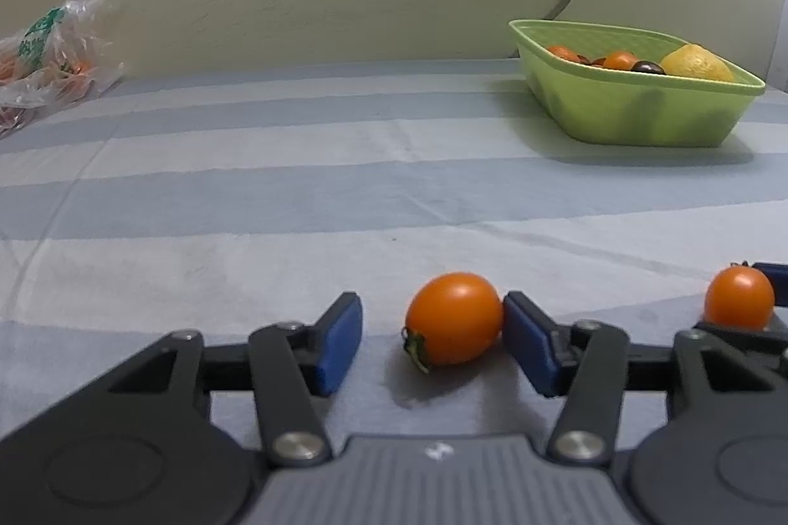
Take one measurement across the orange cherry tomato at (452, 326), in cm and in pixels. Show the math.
True size ≈ 3.0 cm
Edges: (441, 275), (461, 364)
Size in pixels = √((461 − 441)² + (364 − 275)²) = 91 px
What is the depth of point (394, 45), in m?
0.491
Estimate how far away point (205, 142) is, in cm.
29.5
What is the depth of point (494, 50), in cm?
51.5
